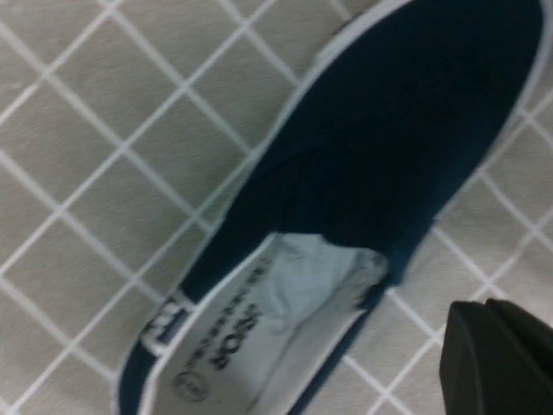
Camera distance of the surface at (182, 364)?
252 millimeters

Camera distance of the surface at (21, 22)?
244 millimeters

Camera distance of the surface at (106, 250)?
252 millimeters

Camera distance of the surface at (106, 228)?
251 millimeters

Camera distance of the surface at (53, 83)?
246 millimeters

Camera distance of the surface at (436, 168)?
258 millimeters

